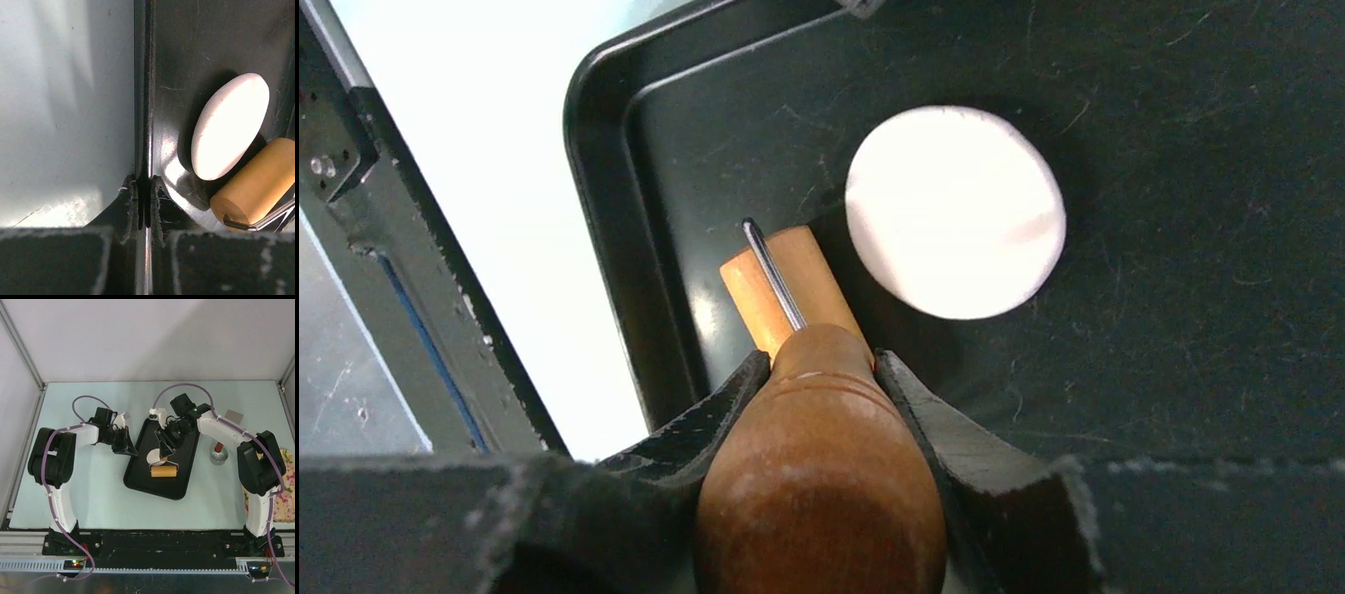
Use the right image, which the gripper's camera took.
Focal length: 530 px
The dough near (955, 210) is approximately 80 mm in width.
The distance separating the dough near (955, 210) and the black tray near (1187, 310) is roughly 85 mm.
By my estimate, the wooden roller near (783, 288) is 180 mm from the camera.
From the viewpoint of this photo, the black tray near (1187, 310) is 179 mm away.
